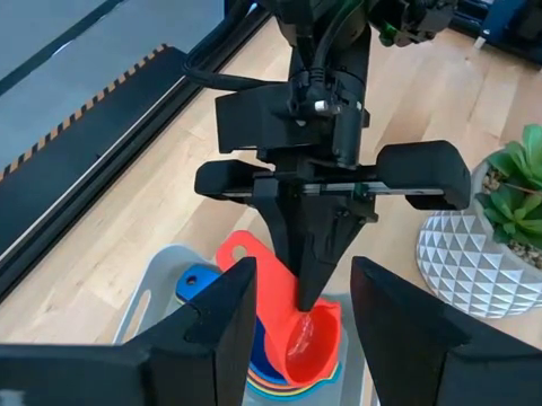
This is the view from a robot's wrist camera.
**Question:** I'd like the distance from the camera to point (156, 69). [centimetres]
**Answer:** 168.5 cm.

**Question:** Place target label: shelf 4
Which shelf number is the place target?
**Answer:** The place target is shelf 4.

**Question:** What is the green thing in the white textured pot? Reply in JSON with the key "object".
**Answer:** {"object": "succulent plant"}

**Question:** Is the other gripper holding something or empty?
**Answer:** The other gripper is holding a red measuring cup.

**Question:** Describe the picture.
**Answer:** A robot gripper holds a red measuring cup over a grey bin with other colourful cups on a wooden surface, with a potted succulent to the right.

